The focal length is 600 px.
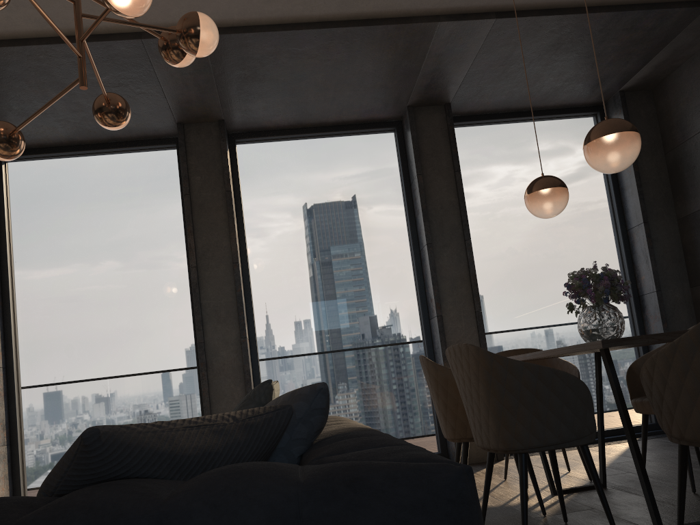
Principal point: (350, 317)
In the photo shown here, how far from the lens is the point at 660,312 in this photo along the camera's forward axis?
16.7 feet

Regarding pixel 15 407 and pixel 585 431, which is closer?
pixel 585 431

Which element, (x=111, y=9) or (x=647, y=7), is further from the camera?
(x=647, y=7)

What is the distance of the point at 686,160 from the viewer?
505cm

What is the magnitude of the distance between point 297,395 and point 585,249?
15.1 ft

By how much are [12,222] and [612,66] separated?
5.05m

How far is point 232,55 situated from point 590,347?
10.1 ft

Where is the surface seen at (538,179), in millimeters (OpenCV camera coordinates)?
(1041, -765, 3337)

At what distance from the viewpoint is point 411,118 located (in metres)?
5.10

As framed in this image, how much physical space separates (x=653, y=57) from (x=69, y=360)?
17.2 ft

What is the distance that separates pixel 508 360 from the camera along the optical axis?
2.29 metres

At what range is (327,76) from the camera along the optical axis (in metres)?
4.46

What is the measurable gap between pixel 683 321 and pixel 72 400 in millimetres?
5097

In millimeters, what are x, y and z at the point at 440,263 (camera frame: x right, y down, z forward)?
(749, -449, 4990)

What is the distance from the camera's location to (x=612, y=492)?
3176mm

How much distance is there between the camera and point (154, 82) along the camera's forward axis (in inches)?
168

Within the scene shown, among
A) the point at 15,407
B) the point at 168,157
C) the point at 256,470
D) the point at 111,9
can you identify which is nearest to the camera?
the point at 256,470

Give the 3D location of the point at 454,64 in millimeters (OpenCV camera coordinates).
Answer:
(786, -1898, 4524)

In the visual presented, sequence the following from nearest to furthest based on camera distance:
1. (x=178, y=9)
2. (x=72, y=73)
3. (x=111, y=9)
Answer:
(x=111, y=9)
(x=178, y=9)
(x=72, y=73)

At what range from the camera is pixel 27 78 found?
4.02m

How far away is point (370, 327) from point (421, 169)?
4.56 feet

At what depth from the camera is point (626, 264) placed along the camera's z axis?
17.7ft

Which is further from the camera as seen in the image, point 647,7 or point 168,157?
point 168,157
